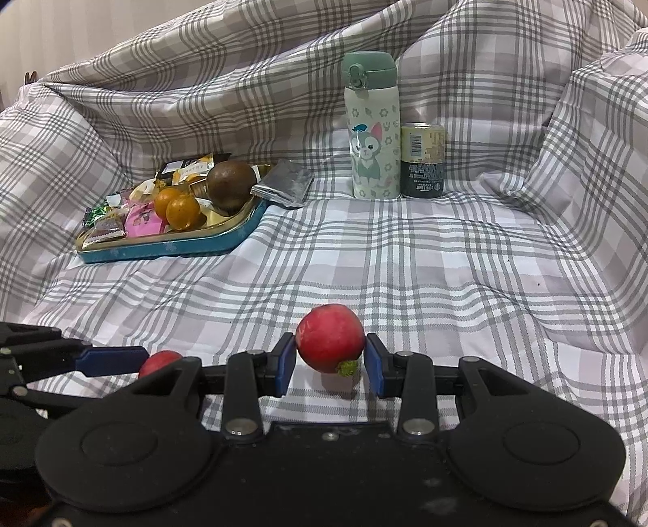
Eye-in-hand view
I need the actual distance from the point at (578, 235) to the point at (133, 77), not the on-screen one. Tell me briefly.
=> Best guess: 69.0 cm.
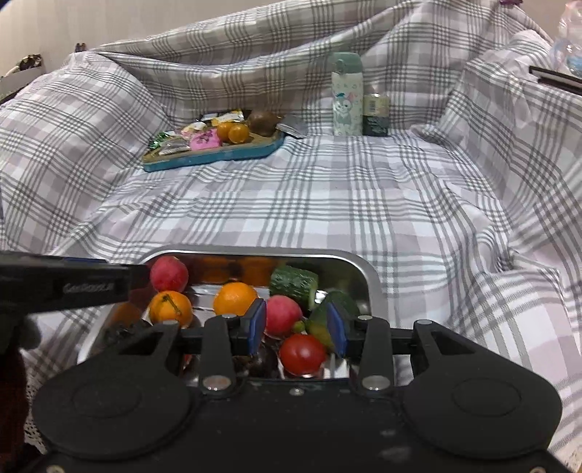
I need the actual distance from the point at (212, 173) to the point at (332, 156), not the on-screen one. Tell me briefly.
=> Best guess: 20.6 cm.
